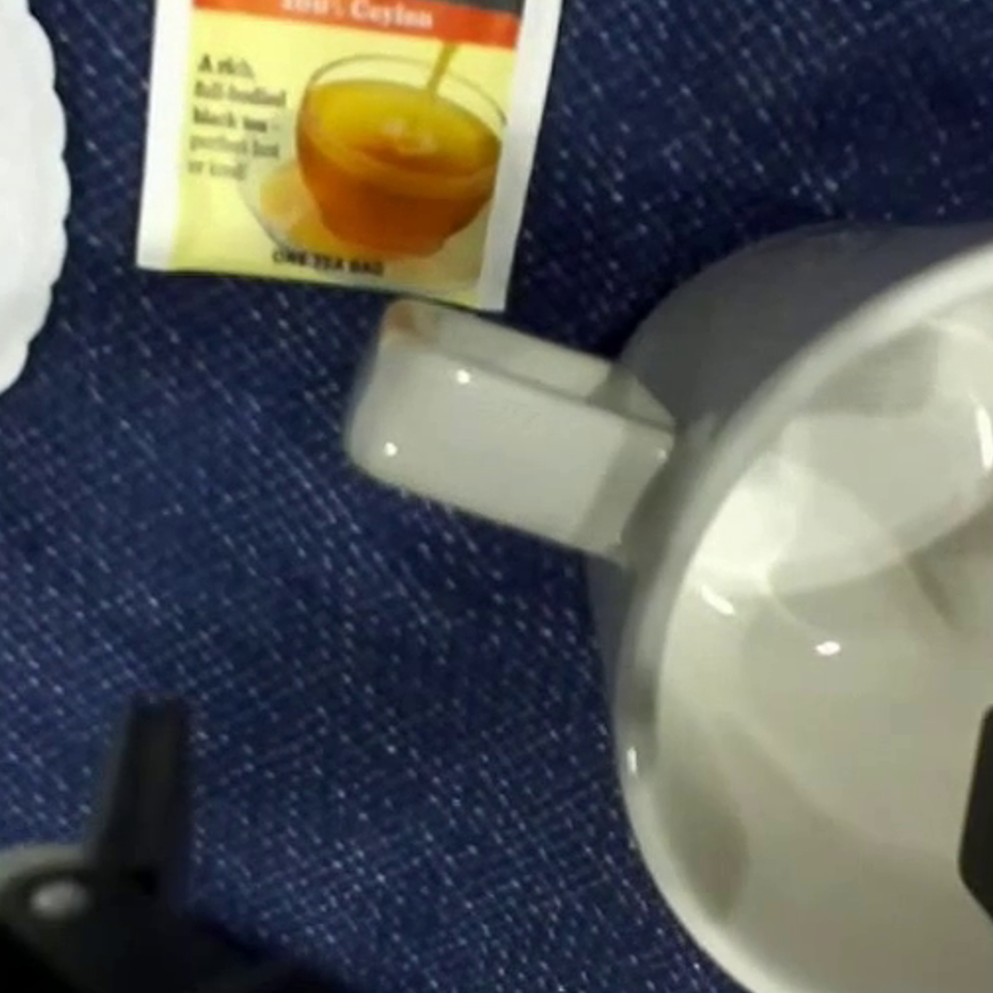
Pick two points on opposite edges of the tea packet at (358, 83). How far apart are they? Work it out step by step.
Physical size: about 5.8 cm
Edge pixels: (152, 68), (543, 97)
Apparent size = sqrt((543 - 152)^2 + (97 - 68)^2) = 392 px
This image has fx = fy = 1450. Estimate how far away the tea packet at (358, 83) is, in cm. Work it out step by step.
Depth = focal length * physical size / apparent size = 1450 * 5.8 / 392 = 21.5 cm
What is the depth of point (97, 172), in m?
0.218
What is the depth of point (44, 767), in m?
0.252
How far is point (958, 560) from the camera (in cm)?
22.3
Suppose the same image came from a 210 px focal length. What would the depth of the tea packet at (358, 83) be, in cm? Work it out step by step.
Depth = focal length * physical size / apparent size = 210 * 5.8 / 392 = 3.1 cm
